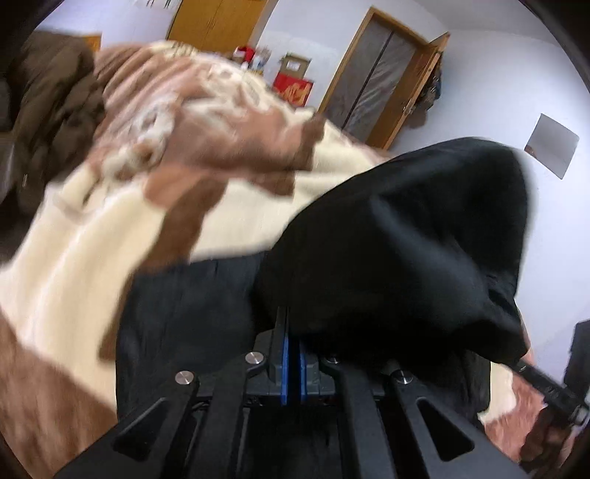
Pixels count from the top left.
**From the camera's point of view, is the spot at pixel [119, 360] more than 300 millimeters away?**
no

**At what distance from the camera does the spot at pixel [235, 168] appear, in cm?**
about 41.4 centimeters

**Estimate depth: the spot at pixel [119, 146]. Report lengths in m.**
about 0.274 meters

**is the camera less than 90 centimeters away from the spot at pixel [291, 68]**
no

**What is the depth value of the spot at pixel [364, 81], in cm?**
about 210.9 centimeters

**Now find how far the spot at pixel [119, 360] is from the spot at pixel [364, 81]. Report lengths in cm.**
about 315.1 centimeters

